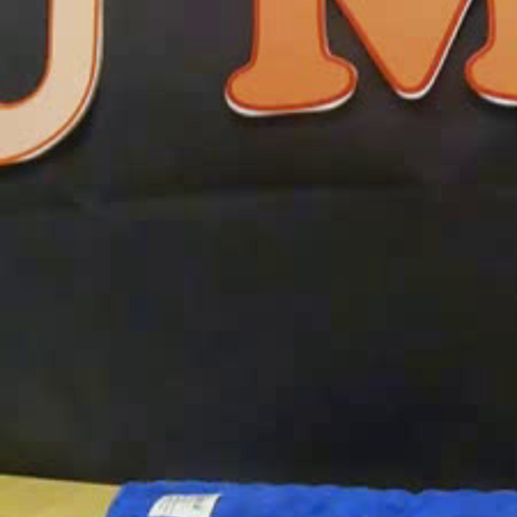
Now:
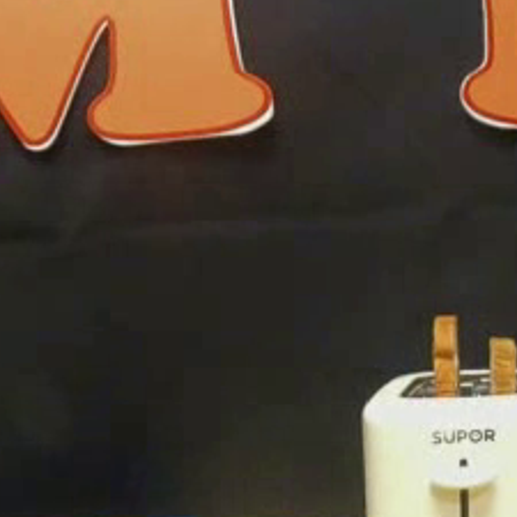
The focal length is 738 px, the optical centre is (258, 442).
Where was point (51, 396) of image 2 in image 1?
[402, 351]
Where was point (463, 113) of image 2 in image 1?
out of view
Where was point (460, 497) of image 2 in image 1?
out of view
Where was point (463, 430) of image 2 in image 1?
out of view
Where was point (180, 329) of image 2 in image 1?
out of view
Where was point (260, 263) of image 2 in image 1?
out of view
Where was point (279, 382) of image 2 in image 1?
out of view
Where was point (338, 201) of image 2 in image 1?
out of view
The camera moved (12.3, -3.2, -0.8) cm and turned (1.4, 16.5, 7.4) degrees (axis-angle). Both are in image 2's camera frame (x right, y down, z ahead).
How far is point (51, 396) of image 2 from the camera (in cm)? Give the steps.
In image 1: (402, 351)
Lens distortion: too large to triangulate
Depth by eye ≈ 68.1 cm
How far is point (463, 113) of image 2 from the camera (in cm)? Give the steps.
In image 1: out of view, so can't triangulate
Depth by eye ≈ 57.4 cm
